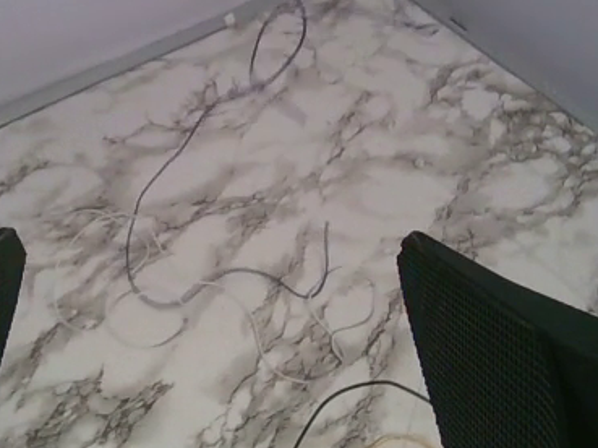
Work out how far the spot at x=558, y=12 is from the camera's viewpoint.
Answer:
81.2 cm.
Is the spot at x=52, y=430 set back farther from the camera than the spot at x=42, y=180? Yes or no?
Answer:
No.
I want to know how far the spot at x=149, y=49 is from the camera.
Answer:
72.5 cm.
